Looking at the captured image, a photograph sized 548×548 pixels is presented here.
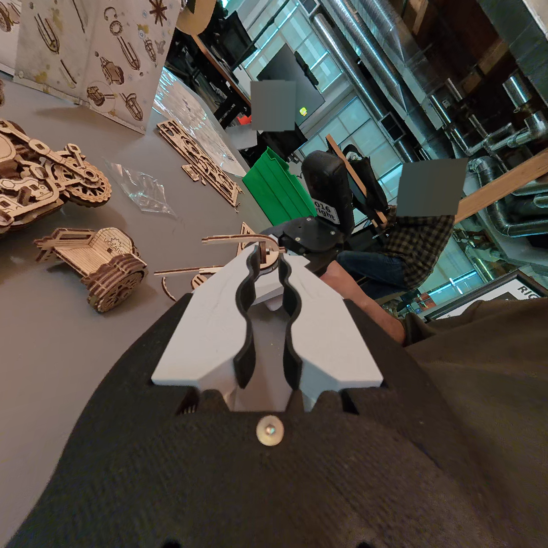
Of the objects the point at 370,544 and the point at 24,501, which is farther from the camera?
the point at 24,501

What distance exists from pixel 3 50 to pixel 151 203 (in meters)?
0.15

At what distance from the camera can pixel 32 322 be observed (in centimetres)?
12.5

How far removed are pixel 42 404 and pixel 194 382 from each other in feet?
0.36

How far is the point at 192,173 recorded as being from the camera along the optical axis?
0.38 m

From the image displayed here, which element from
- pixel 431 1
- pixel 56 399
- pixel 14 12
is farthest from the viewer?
pixel 431 1

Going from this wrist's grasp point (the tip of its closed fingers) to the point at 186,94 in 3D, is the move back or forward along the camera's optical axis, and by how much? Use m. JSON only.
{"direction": "forward", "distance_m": 0.464}

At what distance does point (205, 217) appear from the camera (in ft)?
1.12

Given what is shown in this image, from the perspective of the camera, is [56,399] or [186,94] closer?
[56,399]

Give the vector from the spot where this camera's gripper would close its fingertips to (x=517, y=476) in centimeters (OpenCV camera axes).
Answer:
(16.3, 15.0, 0.1)

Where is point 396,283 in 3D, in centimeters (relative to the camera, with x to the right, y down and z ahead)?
(74.8, 5.7, 140.2)

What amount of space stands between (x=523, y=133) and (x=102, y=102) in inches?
137.87

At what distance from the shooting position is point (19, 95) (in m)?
0.20

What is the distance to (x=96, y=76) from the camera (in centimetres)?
25.2

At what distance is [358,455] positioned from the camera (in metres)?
0.05

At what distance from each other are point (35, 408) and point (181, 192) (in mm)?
281

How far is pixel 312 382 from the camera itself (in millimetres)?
70

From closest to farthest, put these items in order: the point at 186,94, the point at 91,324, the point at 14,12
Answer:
the point at 91,324
the point at 14,12
the point at 186,94

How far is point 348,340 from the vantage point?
76 millimetres

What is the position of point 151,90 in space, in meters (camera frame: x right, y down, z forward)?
(-0.163, -0.243, 0.305)

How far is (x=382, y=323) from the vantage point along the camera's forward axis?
1.286 ft

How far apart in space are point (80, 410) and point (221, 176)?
1.489 feet

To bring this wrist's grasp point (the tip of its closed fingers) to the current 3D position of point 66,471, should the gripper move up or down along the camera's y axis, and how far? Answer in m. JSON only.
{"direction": "down", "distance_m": 0.055}

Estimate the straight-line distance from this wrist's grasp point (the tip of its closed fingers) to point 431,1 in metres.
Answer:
4.96

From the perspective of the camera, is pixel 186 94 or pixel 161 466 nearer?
pixel 161 466

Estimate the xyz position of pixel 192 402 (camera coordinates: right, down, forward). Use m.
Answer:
(-0.022, 0.034, 0.061)

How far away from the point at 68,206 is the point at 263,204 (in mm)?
452
